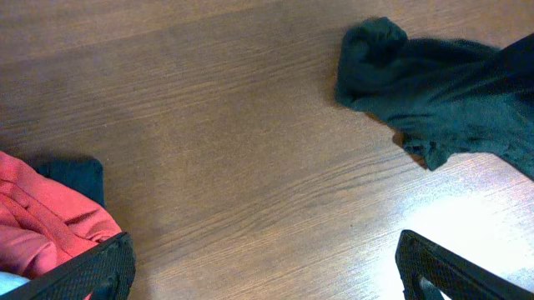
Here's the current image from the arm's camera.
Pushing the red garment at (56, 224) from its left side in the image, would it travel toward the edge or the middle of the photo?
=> The middle
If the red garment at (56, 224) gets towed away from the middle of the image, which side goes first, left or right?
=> Left
